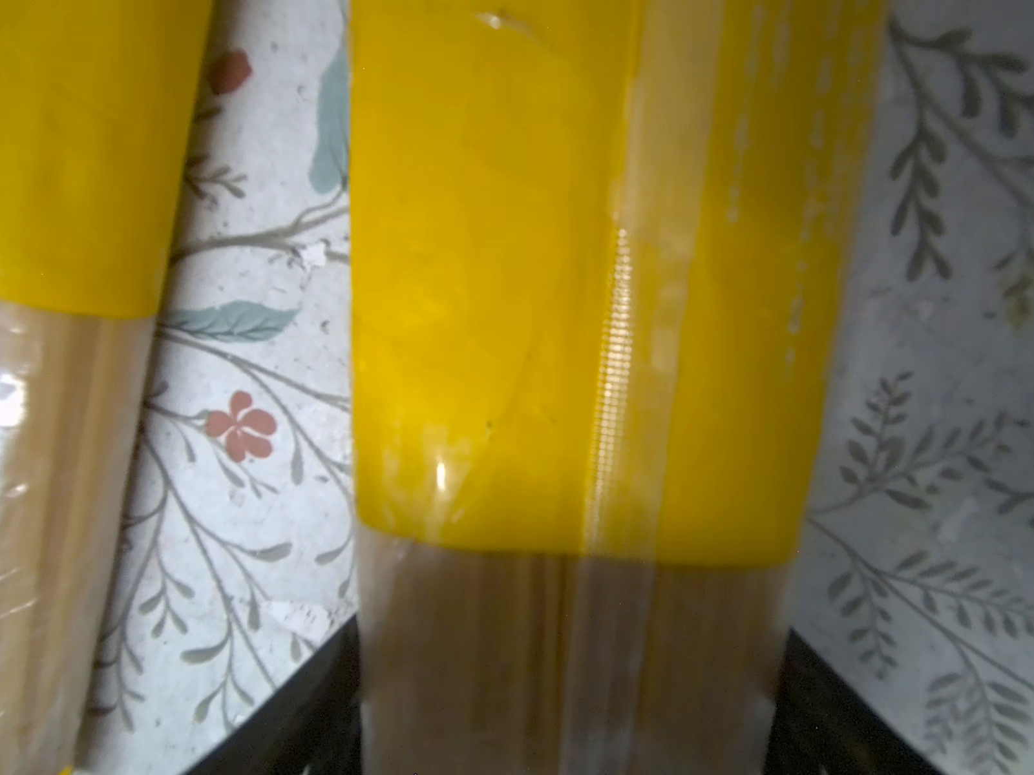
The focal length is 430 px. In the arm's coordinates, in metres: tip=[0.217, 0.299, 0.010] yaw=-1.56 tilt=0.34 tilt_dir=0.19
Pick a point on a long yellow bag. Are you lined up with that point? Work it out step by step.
Long yellow bag: at (82, 73)
Where the gripper would land: (573, 620)
Error right in the image ≈ -0.076 m
Error up in the image ≈ 0.098 m
Image right, in the arm's axes = (cos(yaw), sin(yaw)) = (cos(-1.56), sin(-1.56)) = (0.011, -1.000)
Image up, in the arm's axes = (-sin(yaw), cos(yaw)) = (1.000, 0.011)
Move = error right × image right + error up × image up = -0.076 × (0.011, -1.000) + 0.098 × (1.000, 0.011) = (0.097, 0.077) m
Target = tip + move = (0.217, 0.299) + (0.097, 0.077) = (0.314, 0.376) m
Length of the move = √(0.097² + 0.077²) = 0.124 m
Lined up (within 0.02 m)? 0.124 ≥ 0.02, so no
